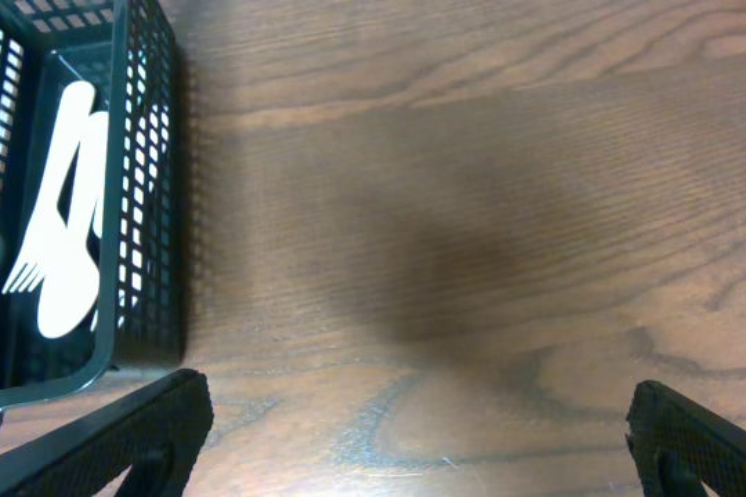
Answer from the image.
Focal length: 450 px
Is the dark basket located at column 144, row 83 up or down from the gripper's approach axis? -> Up.
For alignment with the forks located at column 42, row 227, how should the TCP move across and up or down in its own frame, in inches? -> Left 9.7 in, down 1.5 in.
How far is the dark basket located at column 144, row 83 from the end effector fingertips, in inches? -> 10.8 in.
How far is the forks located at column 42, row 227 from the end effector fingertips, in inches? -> 12.4 in.
